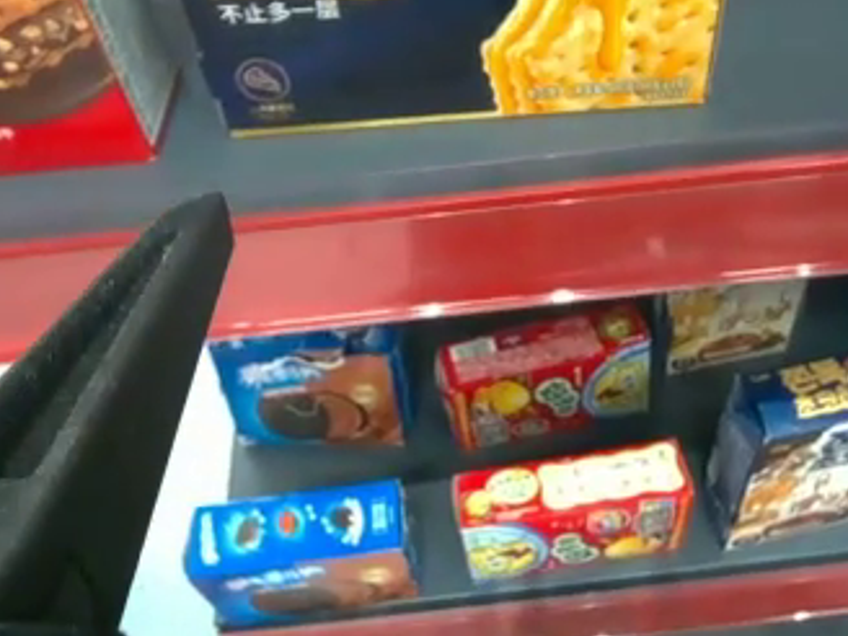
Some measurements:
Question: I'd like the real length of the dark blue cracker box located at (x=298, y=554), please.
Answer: 5.3 inches

